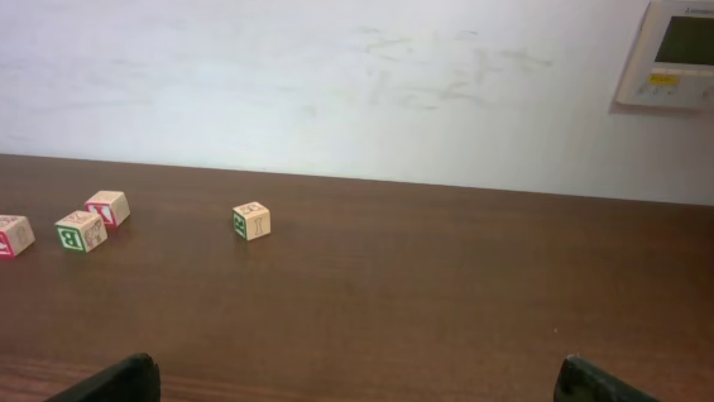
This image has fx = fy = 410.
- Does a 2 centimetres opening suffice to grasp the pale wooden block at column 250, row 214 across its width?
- no
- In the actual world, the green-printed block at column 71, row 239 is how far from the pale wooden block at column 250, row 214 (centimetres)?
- 18.1 centimetres
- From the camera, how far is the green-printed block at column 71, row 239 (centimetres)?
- 41.6 centimetres
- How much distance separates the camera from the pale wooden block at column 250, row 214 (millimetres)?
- 453 millimetres
